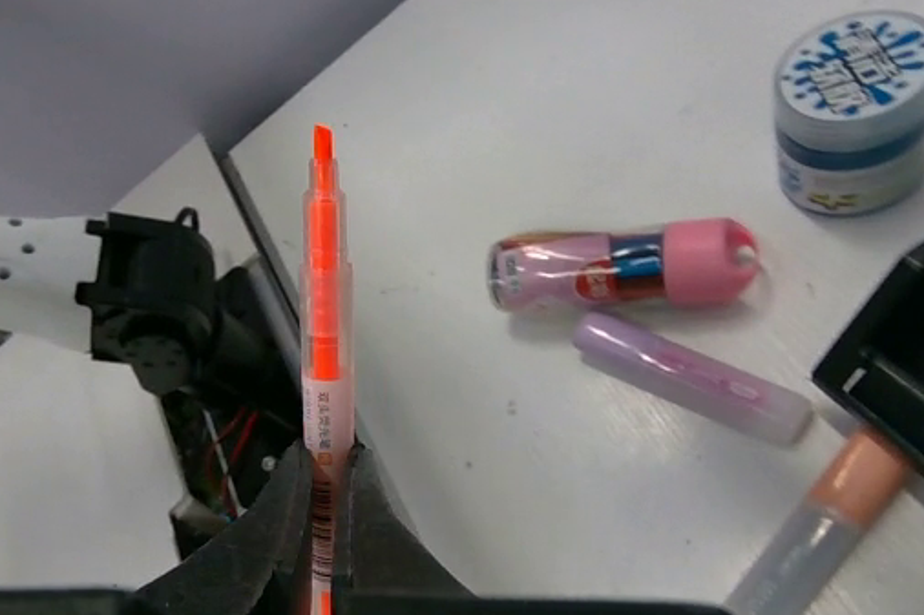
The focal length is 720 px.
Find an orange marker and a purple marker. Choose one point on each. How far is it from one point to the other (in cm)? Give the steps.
Orange marker: pixel (329, 378), depth ≈ 13.2 cm
Purple marker: pixel (682, 376), depth ≈ 35.1 cm
Gap in the image plane ≈ 16.4 cm
Depth gap = 35.1 − 13.2 = 21.9 cm
Total distance = √(gap in the image plane² + depth gap²) = √(16.4² + 21.9²) = 27.4 cm
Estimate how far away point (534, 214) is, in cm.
45.6
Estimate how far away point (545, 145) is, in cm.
47.5
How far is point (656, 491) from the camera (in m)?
0.348
